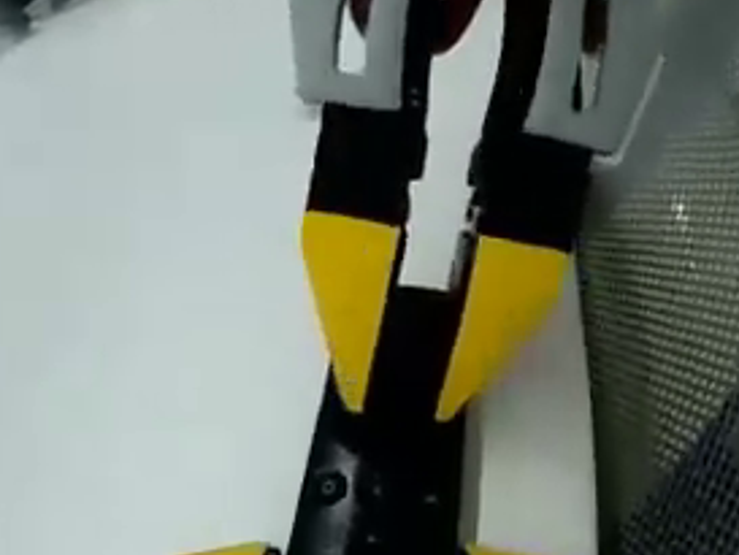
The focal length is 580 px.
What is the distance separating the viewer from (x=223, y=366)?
17.2cm

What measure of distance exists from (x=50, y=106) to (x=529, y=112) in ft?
1.048

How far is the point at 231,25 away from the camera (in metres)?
0.388

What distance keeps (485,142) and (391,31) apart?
0.099 feet

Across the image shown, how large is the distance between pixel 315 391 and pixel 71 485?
0.078m

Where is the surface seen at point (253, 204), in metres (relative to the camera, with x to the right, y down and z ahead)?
(-0.048, -0.030, 0.230)

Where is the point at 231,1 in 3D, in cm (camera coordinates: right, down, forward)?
(-11.8, -23.4, 43.7)

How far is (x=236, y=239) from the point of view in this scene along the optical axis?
0.702 feet

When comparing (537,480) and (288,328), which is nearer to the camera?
(537,480)

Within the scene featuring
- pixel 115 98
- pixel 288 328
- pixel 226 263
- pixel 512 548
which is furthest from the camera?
pixel 115 98

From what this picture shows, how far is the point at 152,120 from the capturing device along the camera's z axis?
0.938 feet

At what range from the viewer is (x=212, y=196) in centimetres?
23.5

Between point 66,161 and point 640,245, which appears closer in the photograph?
point 640,245

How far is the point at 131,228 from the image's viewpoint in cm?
22.1

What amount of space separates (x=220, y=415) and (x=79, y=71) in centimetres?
30.9

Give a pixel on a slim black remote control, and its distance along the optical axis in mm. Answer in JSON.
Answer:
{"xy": [364, 502], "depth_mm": 114}

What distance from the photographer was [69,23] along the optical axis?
440mm

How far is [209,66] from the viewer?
0.335 meters
